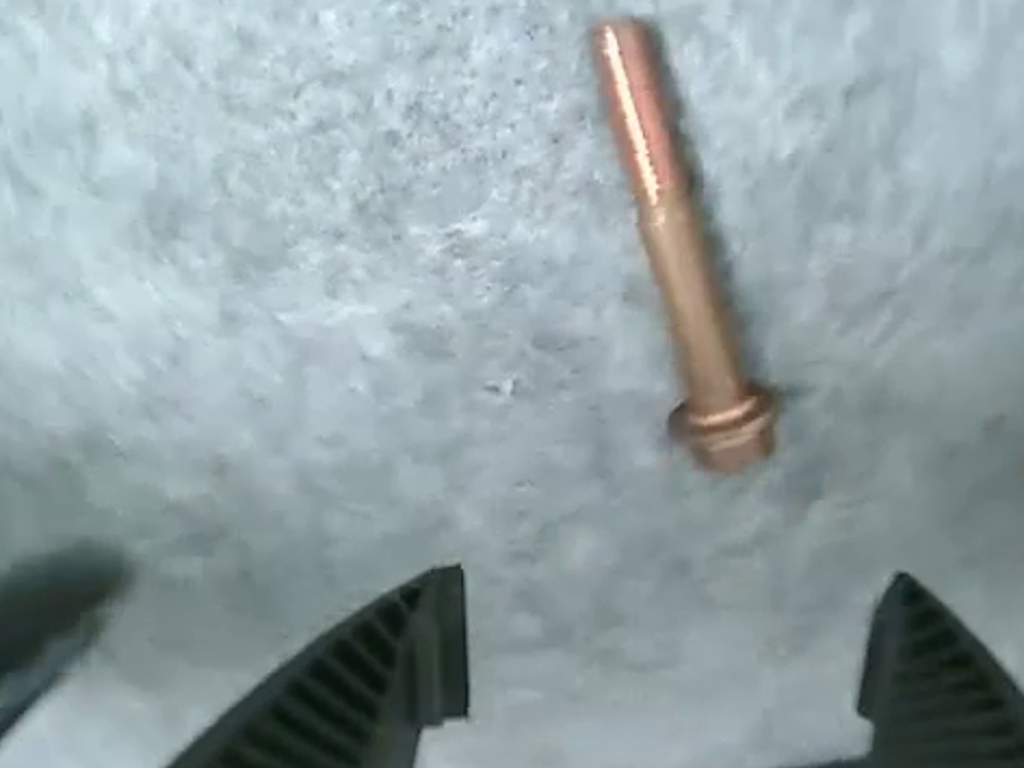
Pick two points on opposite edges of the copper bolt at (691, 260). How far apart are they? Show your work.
Physical size ≈ 7.8 cm
Endpoints: (640, 19), (736, 472)
Size in pixels = √((736 − 640)² + (472 − 19)²) = 463 px
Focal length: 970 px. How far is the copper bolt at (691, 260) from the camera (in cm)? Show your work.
Depth = focal length × physical size / size in pixels = 970 × 7.8 / 463 = 16.3 cm
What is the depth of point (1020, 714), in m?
0.100
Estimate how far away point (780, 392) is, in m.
0.176
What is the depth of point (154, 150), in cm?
16.3
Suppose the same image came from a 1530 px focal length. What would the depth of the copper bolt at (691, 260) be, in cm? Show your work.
Depth = focal length × physical size / size in pixels = 1530 × 7.8 / 463 = 25.8 cm
